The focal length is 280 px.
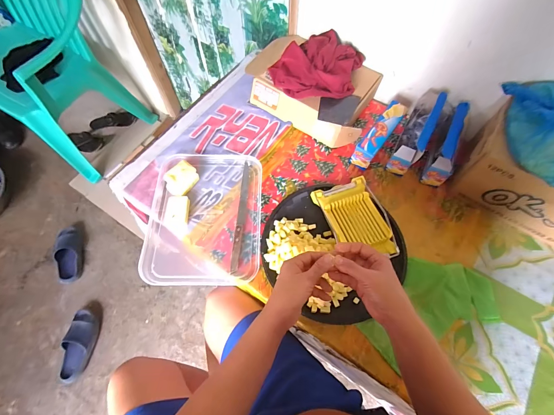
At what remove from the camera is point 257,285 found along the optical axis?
1.863 ft

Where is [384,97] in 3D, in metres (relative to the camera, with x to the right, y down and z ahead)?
(0.302, -0.308, 0.785)

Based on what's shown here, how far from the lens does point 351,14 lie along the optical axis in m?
0.680

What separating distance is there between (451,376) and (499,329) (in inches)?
11.62

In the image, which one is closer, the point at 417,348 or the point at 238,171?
the point at 417,348

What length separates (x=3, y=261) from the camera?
1.369m

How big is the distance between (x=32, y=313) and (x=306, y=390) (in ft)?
4.508

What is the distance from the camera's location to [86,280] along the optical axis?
1310 mm

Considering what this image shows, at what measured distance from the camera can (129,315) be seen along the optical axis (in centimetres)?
124.6

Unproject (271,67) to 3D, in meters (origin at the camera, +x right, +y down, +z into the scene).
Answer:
(-0.013, -0.360, 0.718)

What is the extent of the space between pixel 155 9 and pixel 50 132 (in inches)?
28.81

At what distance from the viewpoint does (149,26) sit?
1284 mm

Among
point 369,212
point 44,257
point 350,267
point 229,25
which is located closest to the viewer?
point 350,267

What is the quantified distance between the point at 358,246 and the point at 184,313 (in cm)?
104.8

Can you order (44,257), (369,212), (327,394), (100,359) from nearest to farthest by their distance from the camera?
(327,394), (369,212), (100,359), (44,257)

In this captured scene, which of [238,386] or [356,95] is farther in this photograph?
[356,95]

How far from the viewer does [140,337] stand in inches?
47.54

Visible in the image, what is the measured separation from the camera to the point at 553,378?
1.656 ft

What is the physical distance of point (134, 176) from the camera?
26.19 inches

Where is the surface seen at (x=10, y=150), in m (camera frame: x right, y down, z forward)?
(-1.522, -0.325, 1.601)

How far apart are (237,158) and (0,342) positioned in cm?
137.8

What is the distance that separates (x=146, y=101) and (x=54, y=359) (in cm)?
142.8

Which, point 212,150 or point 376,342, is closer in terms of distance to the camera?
point 376,342
